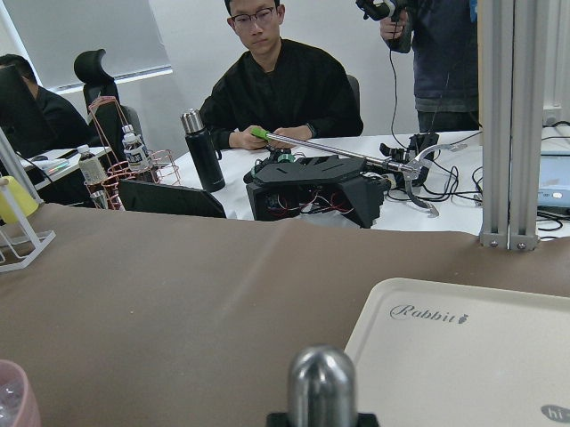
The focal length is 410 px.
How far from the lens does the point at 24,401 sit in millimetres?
387

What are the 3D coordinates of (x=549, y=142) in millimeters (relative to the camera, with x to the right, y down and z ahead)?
(661, -174, 1029)

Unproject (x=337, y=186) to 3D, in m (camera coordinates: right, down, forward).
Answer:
(0.106, -0.053, 0.841)

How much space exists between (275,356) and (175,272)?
284 millimetres

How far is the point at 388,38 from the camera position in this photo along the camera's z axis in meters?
1.320

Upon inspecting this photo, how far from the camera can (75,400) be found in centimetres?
50.1

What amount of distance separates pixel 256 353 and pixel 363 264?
0.205 metres

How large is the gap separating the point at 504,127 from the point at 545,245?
0.180 metres

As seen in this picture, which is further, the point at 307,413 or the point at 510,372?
the point at 510,372

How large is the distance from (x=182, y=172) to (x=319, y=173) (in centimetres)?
74.0

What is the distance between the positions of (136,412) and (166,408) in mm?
37

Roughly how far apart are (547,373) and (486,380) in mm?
56

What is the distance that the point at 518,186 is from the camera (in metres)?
0.510

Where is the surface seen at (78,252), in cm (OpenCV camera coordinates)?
(-43.1, 8.3, 85.6)

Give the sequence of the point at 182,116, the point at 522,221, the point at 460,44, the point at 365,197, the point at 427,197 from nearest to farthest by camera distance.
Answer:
the point at 522,221 < the point at 365,197 < the point at 427,197 < the point at 182,116 < the point at 460,44

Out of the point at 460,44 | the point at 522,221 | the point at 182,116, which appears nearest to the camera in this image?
the point at 522,221

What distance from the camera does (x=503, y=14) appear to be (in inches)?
16.73

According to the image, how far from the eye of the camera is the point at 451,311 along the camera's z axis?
0.485 metres

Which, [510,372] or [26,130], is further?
[26,130]

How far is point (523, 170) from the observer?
0.499m

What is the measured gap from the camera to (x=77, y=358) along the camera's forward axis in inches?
22.37

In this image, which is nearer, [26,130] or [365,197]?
[365,197]

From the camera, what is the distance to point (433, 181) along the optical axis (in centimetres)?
99.9
